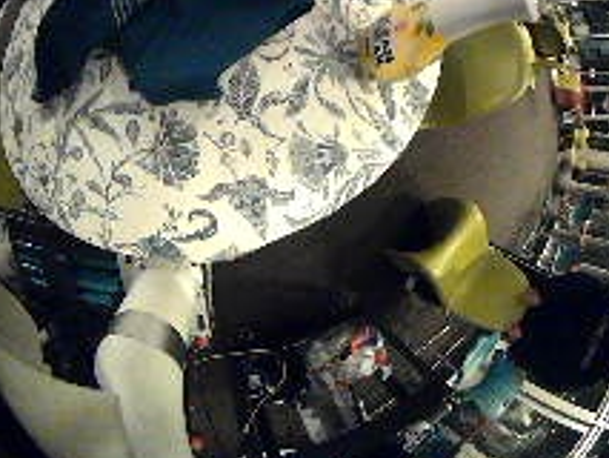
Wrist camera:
- Next, the distance between the spray bottle at pixel (421, 35) and the round table at pixel (261, 161). In centimetres, please.
- 24 centimeters.
- What's the depth of the spray bottle at pixel (421, 35) in this frame? In centimetres, please.
- 15 centimeters.
- What is the depth value of the round table at pixel (261, 161)? In centimetres, please.
- 27 centimeters.
- how far apart the point at (210, 224) and the point at (484, 133)
In centimetres, please.
- 236 centimeters.
- Distance of the point at (401, 293) relative to the point at (273, 118)? In centimetres, please.
- 171 centimeters.
- How far does the camera sit from the point at (273, 118)? In centimetres, please.
- 25 centimeters.
